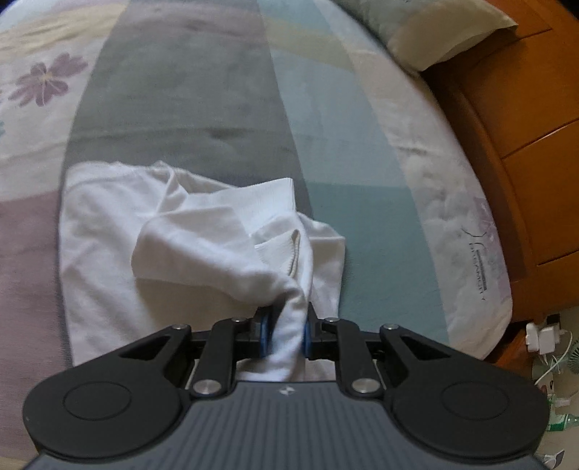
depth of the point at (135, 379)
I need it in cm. 6.1 centimetres.
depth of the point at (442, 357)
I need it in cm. 7.1 centimetres.
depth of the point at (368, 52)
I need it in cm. 48.3 centimetres.
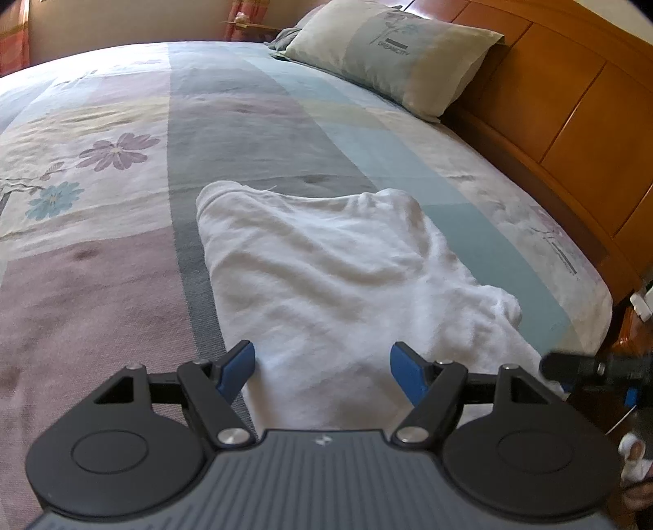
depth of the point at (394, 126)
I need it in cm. 59.9 centimetres.
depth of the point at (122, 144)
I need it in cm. 30.9 centimetres.
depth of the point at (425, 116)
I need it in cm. 71.0 centimetres.
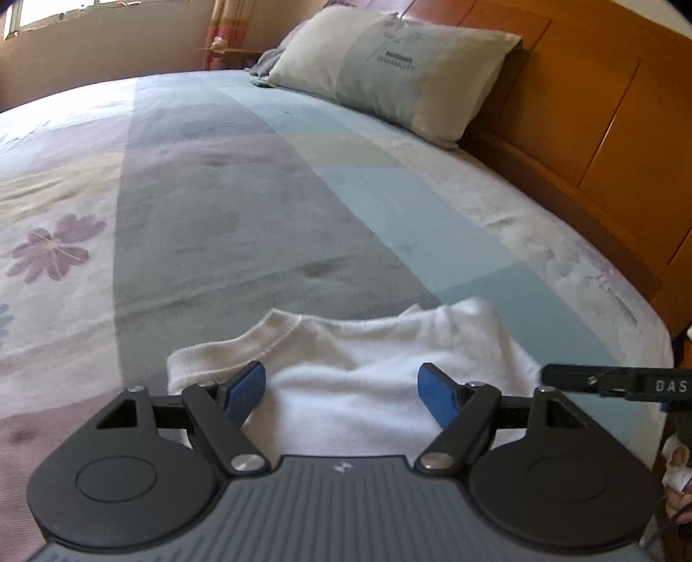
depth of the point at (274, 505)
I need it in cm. 5.1 centimetres.
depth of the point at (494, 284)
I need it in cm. 31.4 centimetres.
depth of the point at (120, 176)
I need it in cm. 30.3 centimetres.
